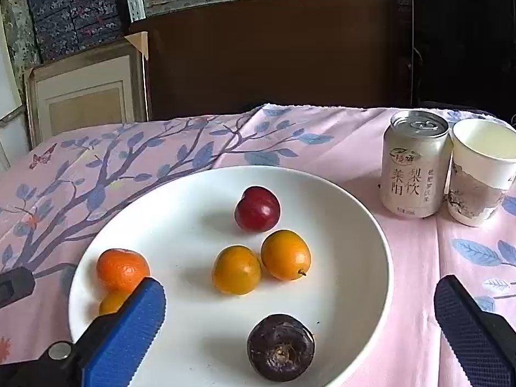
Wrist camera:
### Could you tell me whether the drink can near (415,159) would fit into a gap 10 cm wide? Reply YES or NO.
YES

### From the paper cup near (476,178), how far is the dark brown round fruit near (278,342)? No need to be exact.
~20 cm

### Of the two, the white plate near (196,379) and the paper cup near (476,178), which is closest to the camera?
The closer one is the white plate.

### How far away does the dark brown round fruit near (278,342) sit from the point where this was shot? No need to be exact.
19 cm or so.

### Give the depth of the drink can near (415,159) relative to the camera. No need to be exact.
It's about 27 cm away.

